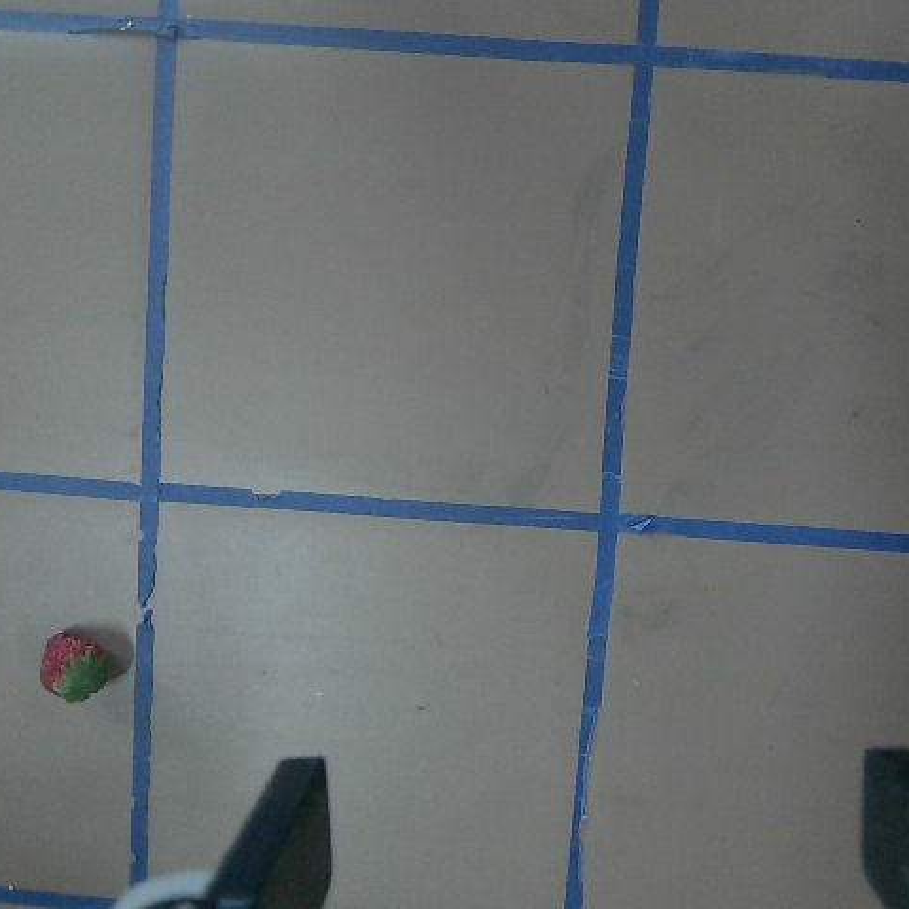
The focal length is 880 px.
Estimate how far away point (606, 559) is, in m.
0.465
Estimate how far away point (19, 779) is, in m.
0.485
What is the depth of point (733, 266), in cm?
44.8
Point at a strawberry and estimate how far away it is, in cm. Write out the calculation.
Pixel: (76, 667)
Edge pixels: (44, 653), (103, 682)
Span in the image = √((103 − 44)² + (682 − 653)²) = 66 px
Physical span ≈ 3.3 cm
Depth = focal length × physical span ÷ span in the image = 880 × 3.3 ÷ 66 = 44.0 cm
